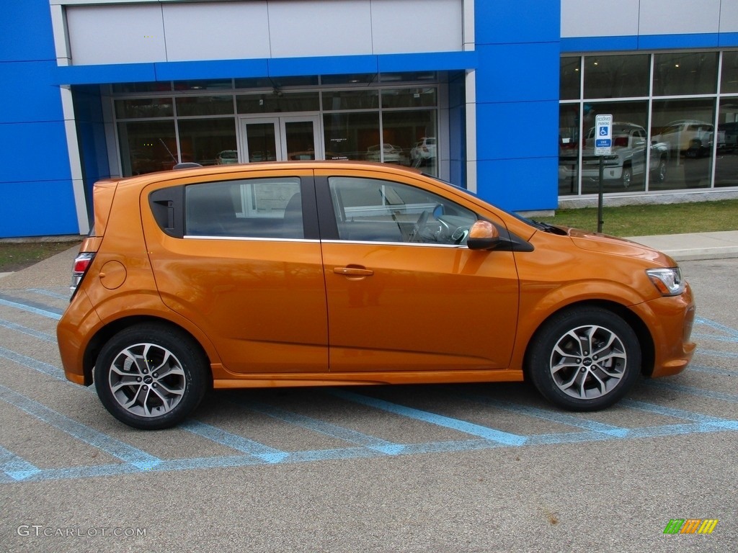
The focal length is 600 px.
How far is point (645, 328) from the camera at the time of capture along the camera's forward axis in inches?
165

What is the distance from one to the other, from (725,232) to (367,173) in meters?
9.57

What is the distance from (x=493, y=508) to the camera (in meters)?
3.14

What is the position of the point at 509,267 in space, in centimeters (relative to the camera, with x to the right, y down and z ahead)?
(95, -6, 405)

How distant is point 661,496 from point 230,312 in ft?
9.16

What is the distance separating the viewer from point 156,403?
4168mm

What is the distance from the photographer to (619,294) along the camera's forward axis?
4062mm

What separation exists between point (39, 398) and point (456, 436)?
11.2 feet

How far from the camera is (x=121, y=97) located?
14.2 meters

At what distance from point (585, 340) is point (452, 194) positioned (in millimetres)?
1360

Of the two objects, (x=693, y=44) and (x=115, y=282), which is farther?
(x=693, y=44)

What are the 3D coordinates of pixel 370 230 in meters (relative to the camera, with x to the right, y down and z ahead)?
(0.01, -0.32, 4.15)

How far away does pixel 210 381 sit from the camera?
438 centimetres

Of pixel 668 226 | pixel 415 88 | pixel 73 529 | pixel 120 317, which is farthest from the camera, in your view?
pixel 415 88

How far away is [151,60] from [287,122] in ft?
11.3

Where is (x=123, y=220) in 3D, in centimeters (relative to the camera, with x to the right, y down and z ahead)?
(-170, -39, 413)

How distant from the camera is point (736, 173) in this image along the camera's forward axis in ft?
54.2

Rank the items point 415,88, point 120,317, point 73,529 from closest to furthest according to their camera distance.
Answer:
point 73,529, point 120,317, point 415,88

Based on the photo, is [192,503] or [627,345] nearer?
[192,503]

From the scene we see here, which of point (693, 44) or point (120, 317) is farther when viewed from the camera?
point (693, 44)

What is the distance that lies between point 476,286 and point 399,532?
170 cm

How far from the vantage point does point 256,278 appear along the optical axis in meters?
4.01

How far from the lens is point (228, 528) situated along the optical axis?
3.06 metres
